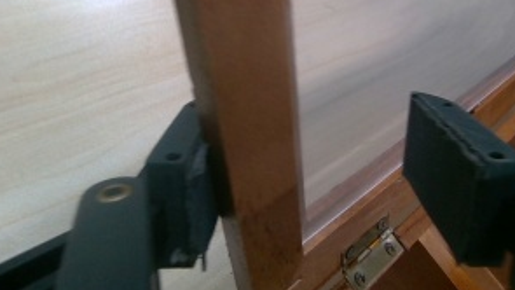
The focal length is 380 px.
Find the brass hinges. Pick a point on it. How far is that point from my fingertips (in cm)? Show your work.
Where the fingertips would meet: at (313, 123), depth ~ 11.4 cm
Brass hinges: at (370, 254), depth ~ 10.6 cm
Forward = object depth - fingertip depth = 10.6 - 11.4 = -0.8 cm
Right of the fingertips ~ 1.6 cm
Down from the fingertips ~ 3.6 cm
Straight-line distance = sqrt(forward**2 + right**2 + down**2) = sqrt((-0.8)**2 + 1.6**2 + 3.6**2) = 4.0 cm
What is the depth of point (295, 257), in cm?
8.9
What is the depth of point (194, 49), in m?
0.061
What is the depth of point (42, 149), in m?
0.156
